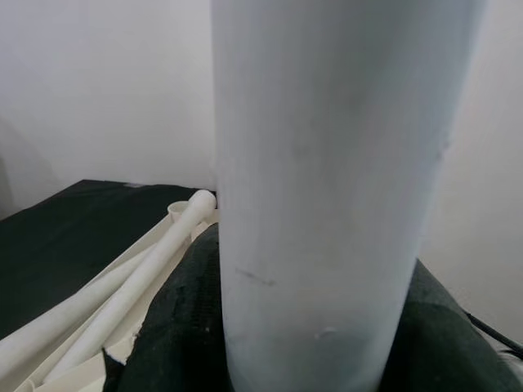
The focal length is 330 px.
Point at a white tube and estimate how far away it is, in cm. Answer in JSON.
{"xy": [202, 203], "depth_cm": 61.7}
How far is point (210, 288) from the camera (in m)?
0.065
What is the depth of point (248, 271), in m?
0.060
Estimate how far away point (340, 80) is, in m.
0.046
